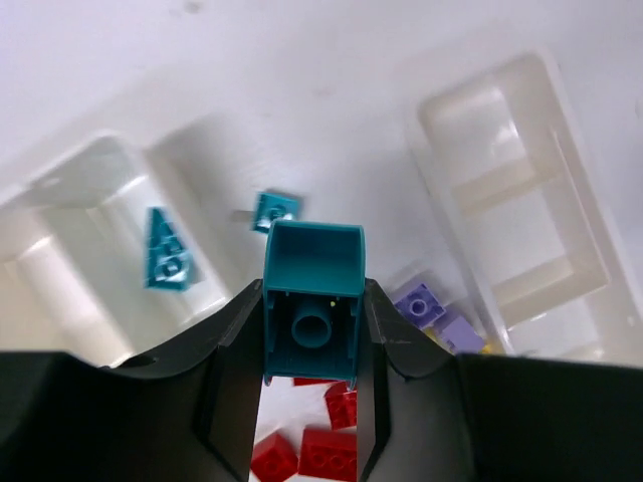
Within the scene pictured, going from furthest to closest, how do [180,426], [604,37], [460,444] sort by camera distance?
[604,37] > [180,426] > [460,444]

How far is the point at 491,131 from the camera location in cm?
30.9

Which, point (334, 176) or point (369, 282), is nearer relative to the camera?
point (369, 282)

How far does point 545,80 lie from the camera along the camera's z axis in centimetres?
26.1

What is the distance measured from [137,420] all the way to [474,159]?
1.019 ft

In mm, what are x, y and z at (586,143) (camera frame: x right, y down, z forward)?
(211, -81, 312)

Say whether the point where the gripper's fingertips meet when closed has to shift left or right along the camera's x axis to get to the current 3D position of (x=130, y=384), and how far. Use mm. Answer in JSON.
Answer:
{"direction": "left", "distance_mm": 17}

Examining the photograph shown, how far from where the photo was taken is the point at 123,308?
0.324 m

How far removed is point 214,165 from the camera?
31.8 cm

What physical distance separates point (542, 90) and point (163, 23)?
28.4 centimetres

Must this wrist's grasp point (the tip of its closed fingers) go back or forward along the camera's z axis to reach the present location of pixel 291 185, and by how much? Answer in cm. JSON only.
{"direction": "forward", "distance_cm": 17.0}

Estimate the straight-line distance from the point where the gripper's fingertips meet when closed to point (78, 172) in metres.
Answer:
0.191

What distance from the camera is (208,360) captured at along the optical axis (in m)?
0.077

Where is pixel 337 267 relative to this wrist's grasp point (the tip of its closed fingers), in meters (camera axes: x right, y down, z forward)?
(0.011, -0.009, -0.015)

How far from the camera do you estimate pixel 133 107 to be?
31.3cm

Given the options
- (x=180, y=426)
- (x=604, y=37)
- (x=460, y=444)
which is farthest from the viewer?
(x=604, y=37)

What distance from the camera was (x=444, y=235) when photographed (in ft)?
1.057

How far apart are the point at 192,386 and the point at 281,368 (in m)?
0.072

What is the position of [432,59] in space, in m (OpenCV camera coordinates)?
(0.086, -0.144, 0.306)

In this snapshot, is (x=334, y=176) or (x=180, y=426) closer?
(x=180, y=426)

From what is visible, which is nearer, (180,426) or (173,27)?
(180,426)

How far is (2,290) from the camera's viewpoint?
0.333m

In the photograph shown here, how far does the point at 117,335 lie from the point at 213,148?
180 millimetres

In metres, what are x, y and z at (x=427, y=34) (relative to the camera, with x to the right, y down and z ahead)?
(0.082, -0.163, 0.303)

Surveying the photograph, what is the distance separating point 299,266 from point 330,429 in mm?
262

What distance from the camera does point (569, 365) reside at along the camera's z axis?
0.033 m

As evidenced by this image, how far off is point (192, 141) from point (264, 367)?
0.776ft
